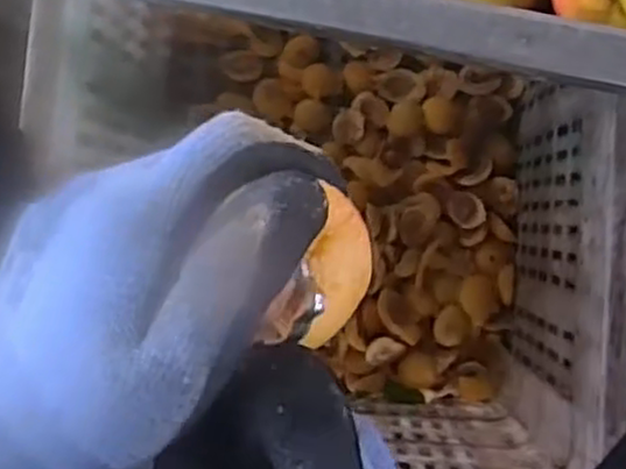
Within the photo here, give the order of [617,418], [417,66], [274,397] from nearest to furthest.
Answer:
[274,397] → [617,418] → [417,66]

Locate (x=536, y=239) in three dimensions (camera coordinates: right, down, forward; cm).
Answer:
(19.5, 0.3, 68.9)

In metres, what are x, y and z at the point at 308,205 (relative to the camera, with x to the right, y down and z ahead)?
(-0.001, -0.008, 0.217)

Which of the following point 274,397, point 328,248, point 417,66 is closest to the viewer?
point 274,397

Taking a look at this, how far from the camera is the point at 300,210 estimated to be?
216 millimetres

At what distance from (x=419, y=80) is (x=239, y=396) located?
1.814 ft

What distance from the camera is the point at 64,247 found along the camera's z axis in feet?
0.74

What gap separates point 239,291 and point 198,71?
0.57 meters

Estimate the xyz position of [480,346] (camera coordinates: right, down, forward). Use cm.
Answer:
(14.7, 9.5, 70.3)

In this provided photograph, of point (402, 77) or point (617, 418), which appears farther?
point (402, 77)

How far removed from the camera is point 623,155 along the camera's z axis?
18.45 inches

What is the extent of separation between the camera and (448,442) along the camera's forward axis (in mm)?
602

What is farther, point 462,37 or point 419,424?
point 419,424

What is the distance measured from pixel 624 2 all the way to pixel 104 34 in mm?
385

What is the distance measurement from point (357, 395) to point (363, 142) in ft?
0.74

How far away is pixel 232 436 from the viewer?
230 millimetres

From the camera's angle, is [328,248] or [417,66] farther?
[417,66]

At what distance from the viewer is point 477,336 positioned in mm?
703

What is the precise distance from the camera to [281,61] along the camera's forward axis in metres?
0.75

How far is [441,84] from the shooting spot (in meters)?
0.73

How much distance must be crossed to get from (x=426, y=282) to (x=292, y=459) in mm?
492

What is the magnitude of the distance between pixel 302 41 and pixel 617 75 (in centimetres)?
48.6

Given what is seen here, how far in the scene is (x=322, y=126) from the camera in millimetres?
751
